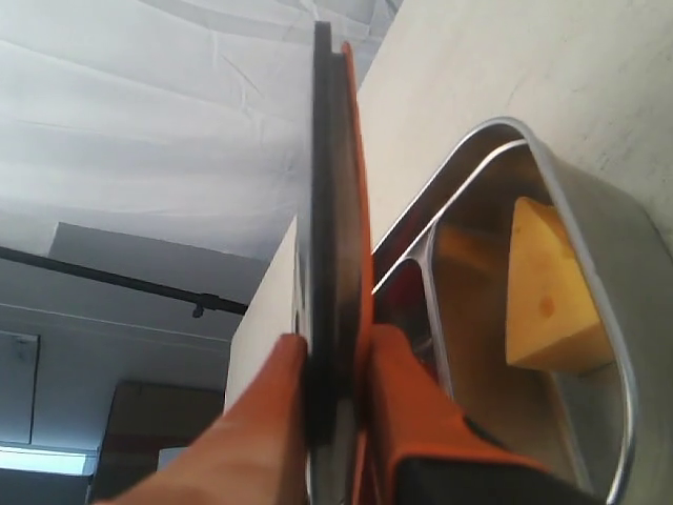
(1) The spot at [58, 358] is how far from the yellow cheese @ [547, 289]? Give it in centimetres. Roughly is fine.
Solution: roughly 182 cm
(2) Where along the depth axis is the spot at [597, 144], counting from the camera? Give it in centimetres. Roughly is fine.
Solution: roughly 23 cm
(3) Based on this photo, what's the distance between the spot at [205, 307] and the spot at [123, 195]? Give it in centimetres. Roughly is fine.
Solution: roughly 27 cm
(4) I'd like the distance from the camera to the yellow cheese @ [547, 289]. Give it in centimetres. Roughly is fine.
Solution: roughly 20 cm
